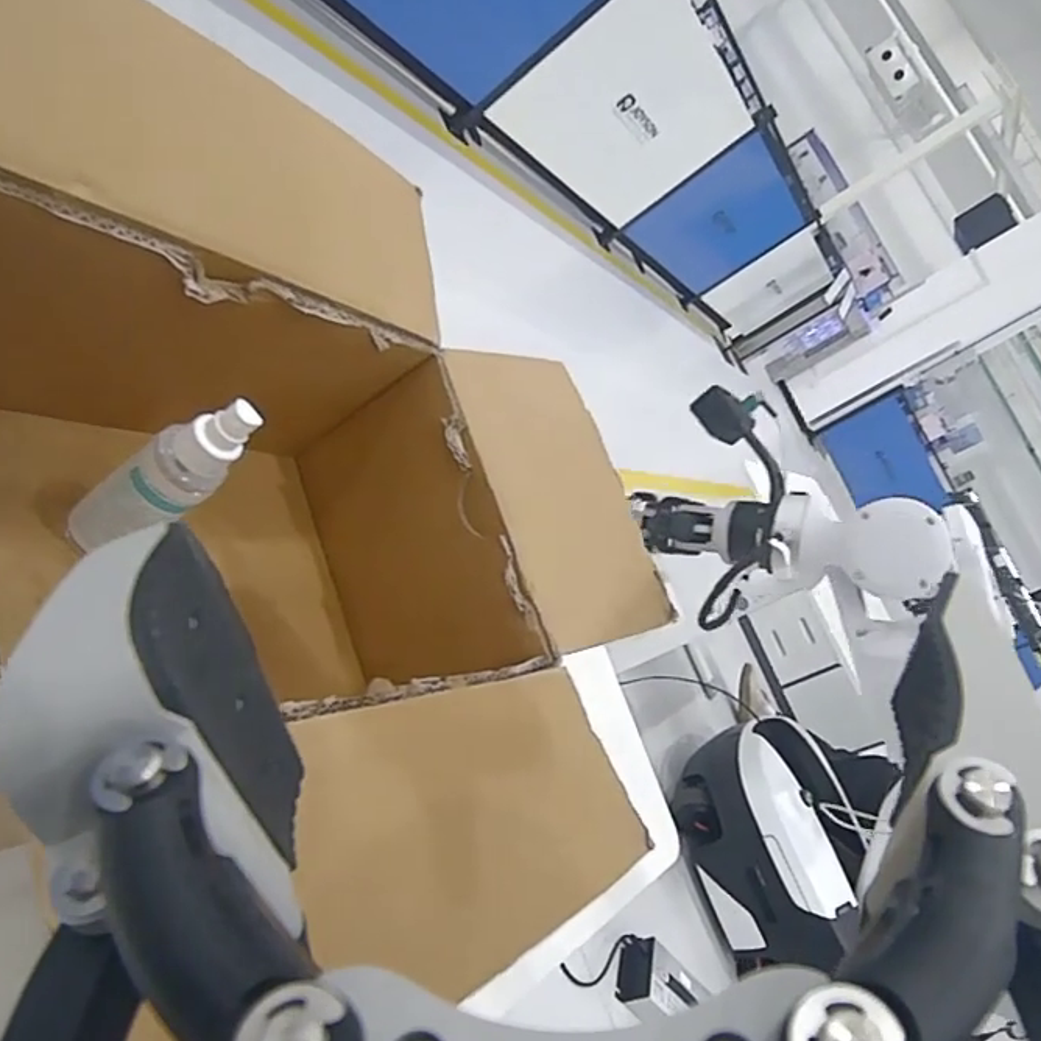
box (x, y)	(74,253)
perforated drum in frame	no
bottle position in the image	(173,483)
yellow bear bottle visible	no
